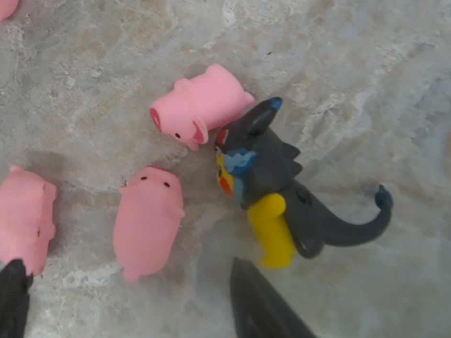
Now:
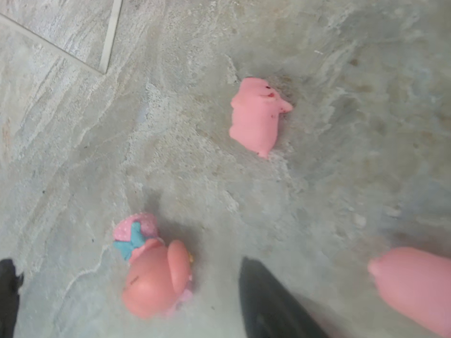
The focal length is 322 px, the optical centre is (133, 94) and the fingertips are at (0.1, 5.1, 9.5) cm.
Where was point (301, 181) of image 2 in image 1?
[32, 50]
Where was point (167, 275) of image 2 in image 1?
out of view
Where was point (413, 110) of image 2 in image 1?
out of view
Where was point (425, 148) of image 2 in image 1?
[127, 22]
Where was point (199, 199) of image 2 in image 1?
out of view
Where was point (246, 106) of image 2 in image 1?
out of view
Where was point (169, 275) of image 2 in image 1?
out of view
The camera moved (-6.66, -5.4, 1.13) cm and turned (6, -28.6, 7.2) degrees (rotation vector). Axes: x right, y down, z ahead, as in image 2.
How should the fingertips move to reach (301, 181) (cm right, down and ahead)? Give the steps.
Match in image 1: (32, 50)
Lens distortion: small
Without the rotation = (32, 50) rotated by (-6, 28.6, -7.2) degrees = (194, 88)
Parallax in x = 194 - 301 = -107 px
Pixels from centre = 194 - 133 = 61 px
Depth = (focal length * move right - pixels from centre * move ahead) / parallax = (322 * (-6.66) - 61 * 1.13) / (-107) = (-2144.52 - 68.93) / (-107) = -2213.45 / (-107) = 20.7 cm
Right of the camera: about 10.9 cm
Down from the camera: about 5.2 cm
Offset = (right, down, depth) - fingertips = (10.9, 5.2, 20.7) - (0.1, 5.1, 9.5) = (10.8, 0.1, 11.2) cm
Between the fingers? no
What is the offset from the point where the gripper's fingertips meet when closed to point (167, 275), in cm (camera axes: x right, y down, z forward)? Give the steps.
Match in image 1: out of view, so can't triangulate
Estimated depth: about 20.9 cm
Right of the camera: about 2.2 cm
Down from the camera: about 11.0 cm
Offset = (right, down, depth) - fingertips = (2.2, 11.0, 20.9) - (0.1, 5.1, 9.5) = (2.1, 5.9, 11.4) cm
Between the fingers? no
